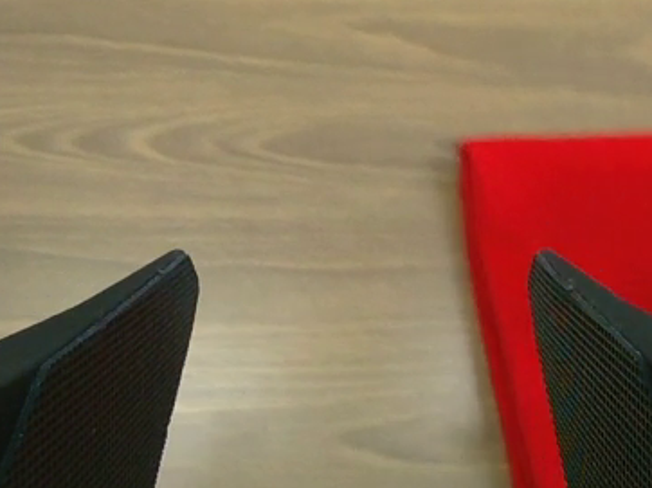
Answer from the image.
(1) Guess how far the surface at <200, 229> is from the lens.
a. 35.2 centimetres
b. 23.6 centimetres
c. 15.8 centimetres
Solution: a
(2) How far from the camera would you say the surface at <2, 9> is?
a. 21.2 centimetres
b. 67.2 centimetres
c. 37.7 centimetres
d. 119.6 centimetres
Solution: c
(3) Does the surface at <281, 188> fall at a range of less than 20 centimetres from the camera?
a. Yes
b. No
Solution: b
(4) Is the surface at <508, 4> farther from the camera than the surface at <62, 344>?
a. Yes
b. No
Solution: a
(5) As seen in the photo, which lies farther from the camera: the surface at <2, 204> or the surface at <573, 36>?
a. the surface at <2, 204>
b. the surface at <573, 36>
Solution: b
